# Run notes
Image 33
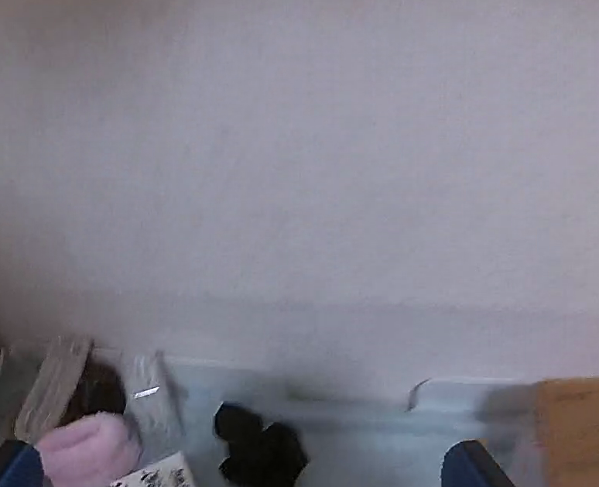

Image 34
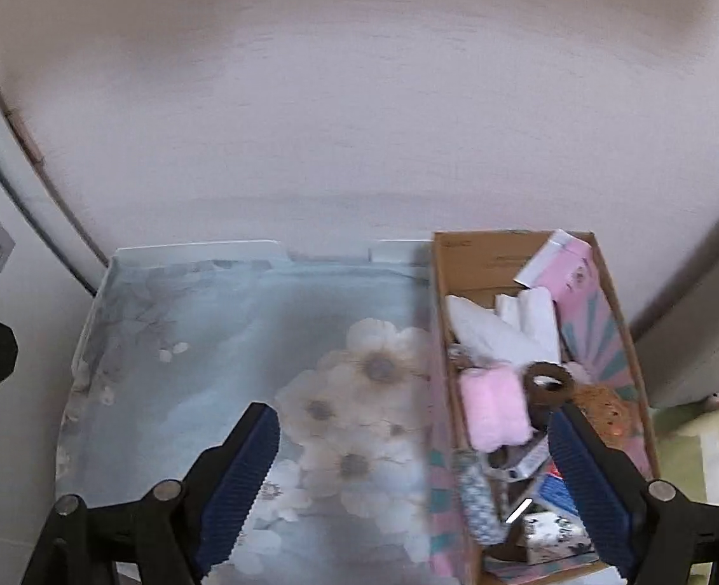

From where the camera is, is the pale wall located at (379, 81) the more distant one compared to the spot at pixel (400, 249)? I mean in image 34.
No

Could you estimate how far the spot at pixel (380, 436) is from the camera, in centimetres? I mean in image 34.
37.8 centimetres

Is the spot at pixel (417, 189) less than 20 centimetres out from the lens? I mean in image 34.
No

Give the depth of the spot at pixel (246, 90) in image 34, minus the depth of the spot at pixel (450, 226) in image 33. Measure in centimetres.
5.2 centimetres

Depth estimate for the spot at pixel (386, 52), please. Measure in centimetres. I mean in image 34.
26.8 centimetres

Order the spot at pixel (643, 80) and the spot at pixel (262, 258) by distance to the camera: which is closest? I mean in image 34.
The spot at pixel (643, 80)

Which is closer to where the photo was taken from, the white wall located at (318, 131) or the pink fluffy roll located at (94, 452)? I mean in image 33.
The white wall

